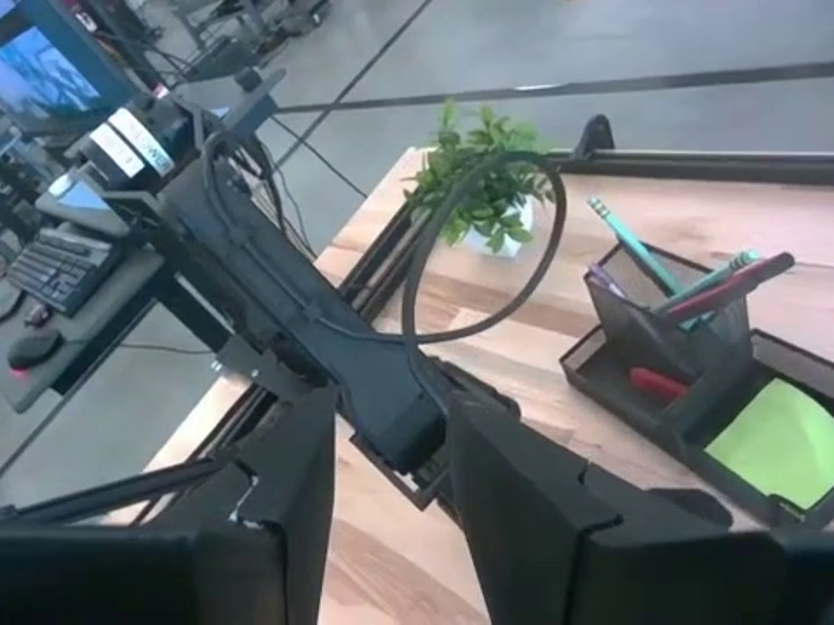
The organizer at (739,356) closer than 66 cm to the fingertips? yes
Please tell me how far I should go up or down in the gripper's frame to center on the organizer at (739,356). down by 12.4 cm
